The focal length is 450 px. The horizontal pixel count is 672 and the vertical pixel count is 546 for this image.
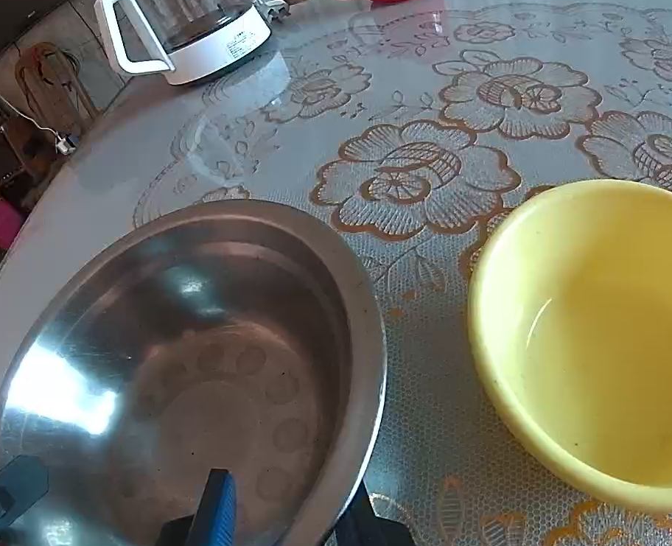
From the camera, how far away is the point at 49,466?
0.148 m

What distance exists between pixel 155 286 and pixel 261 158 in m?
0.152

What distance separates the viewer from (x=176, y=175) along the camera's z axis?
0.340 meters

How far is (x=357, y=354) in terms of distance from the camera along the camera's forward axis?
12.3 cm

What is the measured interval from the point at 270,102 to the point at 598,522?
0.369m

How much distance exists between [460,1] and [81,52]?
1.948 metres

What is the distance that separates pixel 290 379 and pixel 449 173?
0.465 ft

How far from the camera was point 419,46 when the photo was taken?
36.1 centimetres

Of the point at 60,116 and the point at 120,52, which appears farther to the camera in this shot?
the point at 60,116

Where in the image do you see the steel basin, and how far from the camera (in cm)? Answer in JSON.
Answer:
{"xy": [189, 379], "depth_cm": 18.6}

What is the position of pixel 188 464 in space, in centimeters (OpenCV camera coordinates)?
(-5.9, 7.6, 16.3)

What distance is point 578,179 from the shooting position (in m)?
0.210

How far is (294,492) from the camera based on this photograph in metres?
0.143

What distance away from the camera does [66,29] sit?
158.8cm

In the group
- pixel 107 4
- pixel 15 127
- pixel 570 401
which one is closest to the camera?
pixel 570 401

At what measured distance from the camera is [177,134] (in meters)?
0.397

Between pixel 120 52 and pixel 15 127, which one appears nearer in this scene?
pixel 120 52

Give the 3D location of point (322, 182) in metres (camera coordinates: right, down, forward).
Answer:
(-0.007, -0.054, 0.268)
